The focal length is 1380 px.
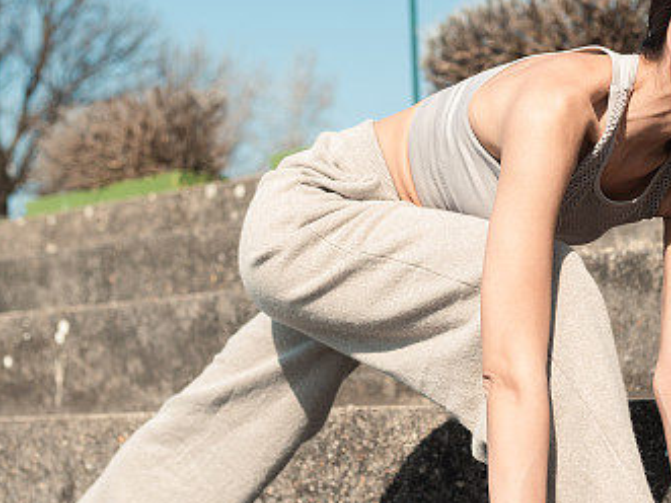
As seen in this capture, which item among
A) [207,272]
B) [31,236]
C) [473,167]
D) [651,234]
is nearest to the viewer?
[473,167]

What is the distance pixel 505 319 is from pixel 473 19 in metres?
4.66

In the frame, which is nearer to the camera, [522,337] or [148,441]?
[522,337]

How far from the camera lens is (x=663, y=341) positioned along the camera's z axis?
2195 millimetres

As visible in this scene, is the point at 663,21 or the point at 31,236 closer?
the point at 663,21

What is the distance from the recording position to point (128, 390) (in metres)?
4.35

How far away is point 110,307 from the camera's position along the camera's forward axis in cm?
445

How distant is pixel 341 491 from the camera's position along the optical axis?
2905 millimetres

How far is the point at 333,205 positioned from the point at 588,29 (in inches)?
152

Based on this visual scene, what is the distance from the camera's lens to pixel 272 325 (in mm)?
2558

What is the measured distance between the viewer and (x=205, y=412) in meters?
2.61

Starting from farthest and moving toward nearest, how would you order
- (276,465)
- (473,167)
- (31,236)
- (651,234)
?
(31,236) > (651,234) > (276,465) > (473,167)

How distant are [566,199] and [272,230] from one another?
485 millimetres

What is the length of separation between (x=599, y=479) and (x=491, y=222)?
15.0 inches

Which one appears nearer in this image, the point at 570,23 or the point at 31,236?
the point at 570,23

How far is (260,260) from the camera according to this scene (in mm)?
2309

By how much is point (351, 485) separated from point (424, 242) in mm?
940

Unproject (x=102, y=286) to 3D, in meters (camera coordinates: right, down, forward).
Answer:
(-0.97, 0.15, 5.93)

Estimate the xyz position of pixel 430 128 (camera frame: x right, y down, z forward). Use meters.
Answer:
(0.16, -0.20, 2.26)

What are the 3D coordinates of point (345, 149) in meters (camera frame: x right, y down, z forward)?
(0.02, -0.18, 2.40)

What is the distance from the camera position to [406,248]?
6.91 feet

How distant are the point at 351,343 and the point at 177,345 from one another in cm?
200

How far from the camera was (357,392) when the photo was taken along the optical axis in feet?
12.0
